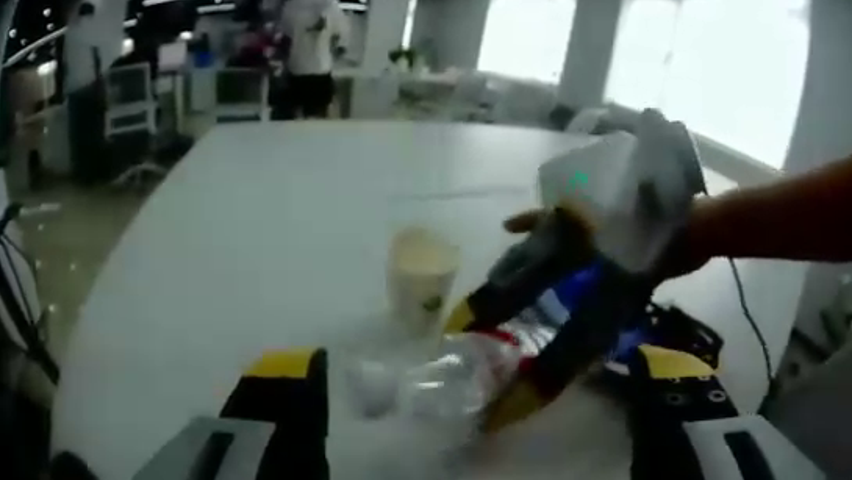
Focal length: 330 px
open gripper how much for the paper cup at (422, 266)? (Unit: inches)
2.1in, roughly.
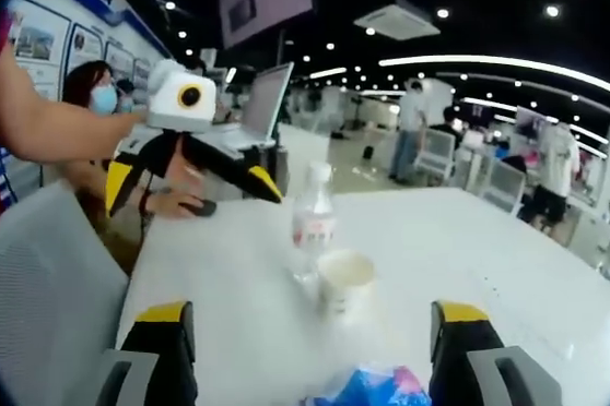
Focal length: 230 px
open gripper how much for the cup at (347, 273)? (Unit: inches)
2.3in, roughly.
